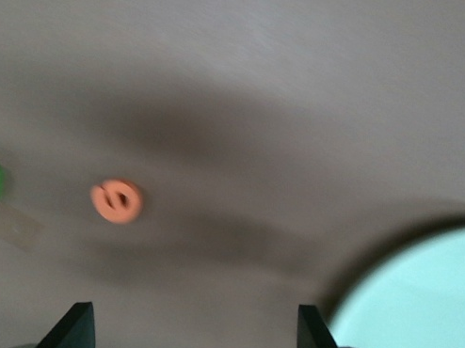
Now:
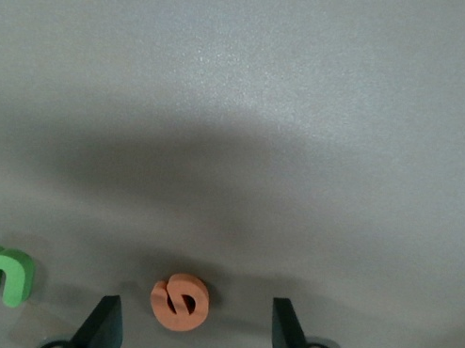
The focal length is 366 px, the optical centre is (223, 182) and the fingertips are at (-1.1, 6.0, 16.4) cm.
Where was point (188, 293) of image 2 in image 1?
[122, 192]
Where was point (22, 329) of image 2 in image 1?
out of view
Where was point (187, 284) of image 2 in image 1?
[122, 185]
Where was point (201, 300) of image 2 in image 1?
[133, 198]
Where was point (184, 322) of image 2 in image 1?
[117, 214]
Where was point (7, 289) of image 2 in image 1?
out of view
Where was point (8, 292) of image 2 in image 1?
out of view
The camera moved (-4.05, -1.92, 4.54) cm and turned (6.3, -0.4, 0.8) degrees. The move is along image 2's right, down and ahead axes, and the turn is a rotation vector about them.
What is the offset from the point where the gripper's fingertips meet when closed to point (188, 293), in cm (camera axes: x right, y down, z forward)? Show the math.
Match in image 1: (122, 192)
Lens distortion: small
With the camera's turn undone = (122, 192) rotated by (-6.3, 0.4, -0.8) degrees = (124, 234)
Disparity in x = 124 − 188 = -64 px
Pixels from centre = 124 − 223 = -99 px
Depth = (focal length × move right − pixels from centre × move ahead) / disparity = (366 × (-4.05) − (-99) × 4.54) / (-64) = (-1482.3 − (-449.46)) / (-64) = -1032.84 / (-64) = 16.1 cm
Right of the camera = (x − centre x) × depth / focal length = (188 − 223) × 16.1 / 366 = -1.5 cm
Down from the camera = (y − centre y) × depth / focal length = (293 − 182) × 16.1 / 366 = 4.9 cm
From the fingertips = (right, down, depth) − fingertips = (-1.5, 4.9, 16.1) − (-1.1, 6.0, 16.4) = (-0.4, -1.1, -0.3) cm
Would closing now pinch that exact spot? maybe
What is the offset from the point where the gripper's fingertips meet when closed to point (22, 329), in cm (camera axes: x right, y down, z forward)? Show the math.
Match in image 1: out of view, so can't triangulate
Estimated depth ≈ 17.3 cm
Right of the camera ≈ -9.7 cm
Down from the camera ≈ 7.1 cm
From the fingertips = (right, down, depth) − fingertips = (-9.7, 7.1, 17.3) − (-1.1, 6.0, 16.4) = (-8.6, 1.1, 0.9) cm
Would closing now pinch that exact spot? no
